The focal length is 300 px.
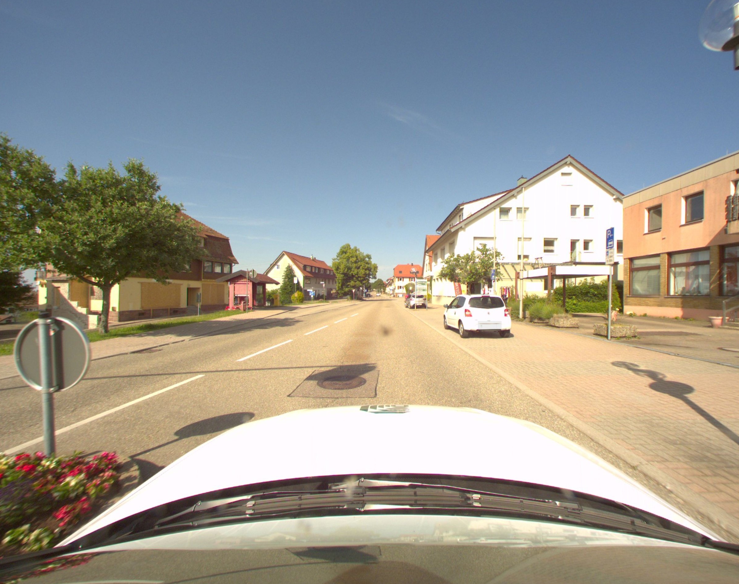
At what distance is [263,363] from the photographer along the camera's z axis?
6.93 m

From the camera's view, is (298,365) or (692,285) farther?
(692,285)

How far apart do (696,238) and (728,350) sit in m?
10.9

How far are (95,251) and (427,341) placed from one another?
34.5ft

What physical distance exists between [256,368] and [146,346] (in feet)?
18.6

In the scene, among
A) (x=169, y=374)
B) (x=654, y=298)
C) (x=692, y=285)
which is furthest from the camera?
(x=654, y=298)

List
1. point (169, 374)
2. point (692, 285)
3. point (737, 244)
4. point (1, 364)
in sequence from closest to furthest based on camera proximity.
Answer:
point (169, 374), point (1, 364), point (737, 244), point (692, 285)

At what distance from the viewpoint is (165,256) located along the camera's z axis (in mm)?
11746

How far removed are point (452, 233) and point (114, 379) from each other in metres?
24.6

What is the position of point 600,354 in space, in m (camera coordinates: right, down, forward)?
(5.56, 1.48, 6.98)

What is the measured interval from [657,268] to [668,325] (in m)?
6.40

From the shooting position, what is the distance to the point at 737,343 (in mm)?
8112

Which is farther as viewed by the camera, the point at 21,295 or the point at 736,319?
the point at 21,295

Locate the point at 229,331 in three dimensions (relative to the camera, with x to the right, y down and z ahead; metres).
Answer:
(-6.22, 1.76, 13.54)

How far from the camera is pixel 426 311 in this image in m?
25.0

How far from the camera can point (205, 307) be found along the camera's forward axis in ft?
129

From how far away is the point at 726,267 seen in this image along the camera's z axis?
44.0 ft

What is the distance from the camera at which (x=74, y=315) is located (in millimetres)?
29416

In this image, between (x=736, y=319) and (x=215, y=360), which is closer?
(x=215, y=360)

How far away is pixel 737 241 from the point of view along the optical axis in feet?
41.4

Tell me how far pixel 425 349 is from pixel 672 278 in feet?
56.3

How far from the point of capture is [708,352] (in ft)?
22.6

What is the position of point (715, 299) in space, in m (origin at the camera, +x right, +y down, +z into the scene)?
(16.33, 0.35, 13.45)
